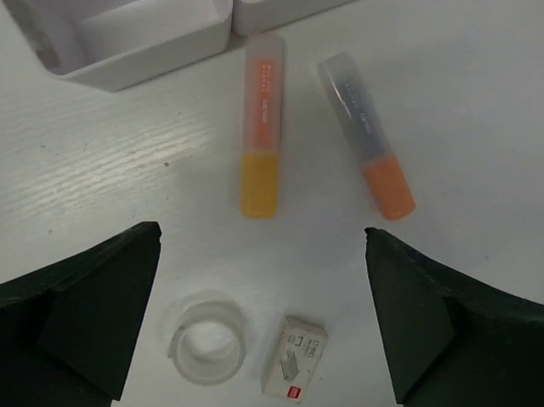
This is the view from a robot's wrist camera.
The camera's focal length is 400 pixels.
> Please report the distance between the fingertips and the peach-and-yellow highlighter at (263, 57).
140 millimeters
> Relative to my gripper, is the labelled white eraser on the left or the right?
Right
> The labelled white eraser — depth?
270 millimeters
